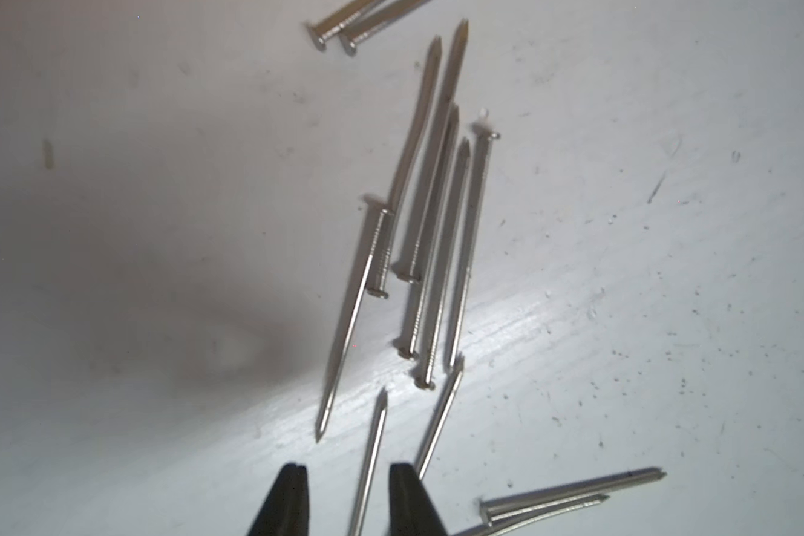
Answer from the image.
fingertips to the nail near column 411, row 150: right by 0.7 inches; up by 2.2 inches; forward by 2.5 inches
